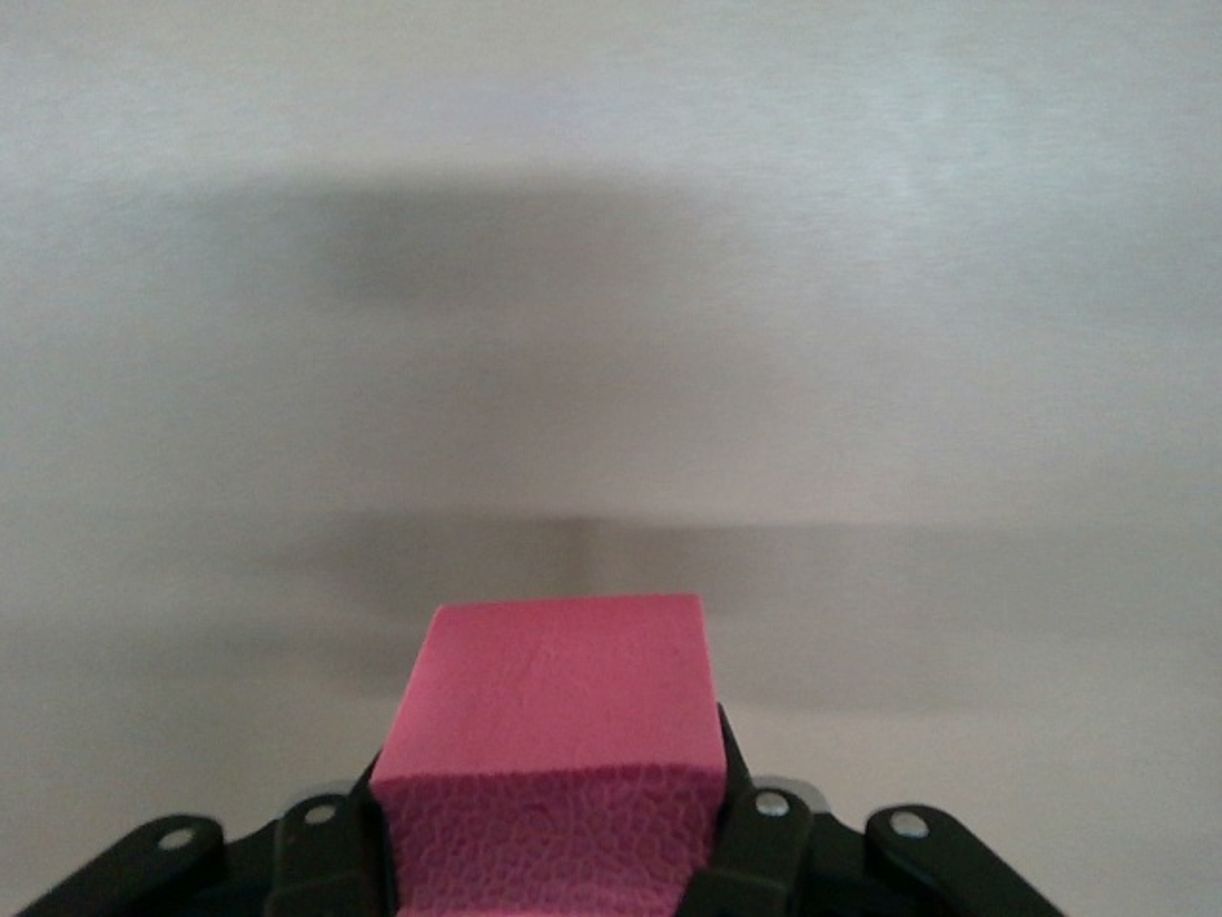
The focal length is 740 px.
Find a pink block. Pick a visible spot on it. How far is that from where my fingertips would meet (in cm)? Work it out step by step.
Where the fingertips would meet: pixel (567, 730), depth: about 16.4 cm
Pink block: pixel (548, 774), depth: about 11.1 cm
Forward = object depth - fingertip depth = 11.1 - 16.4 = -5.3 cm
Right of the fingertips: about 0.1 cm
Down from the fingertips: about -1.3 cm
Total distance = sqrt(forward^2 + right^2 + down^2) = sqrt((-5.3)^2 + 0.1^2 + (-1.3)^2) = 5.5 cm
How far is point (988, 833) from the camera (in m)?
0.25
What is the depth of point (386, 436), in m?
0.22
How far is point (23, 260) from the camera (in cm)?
20.6
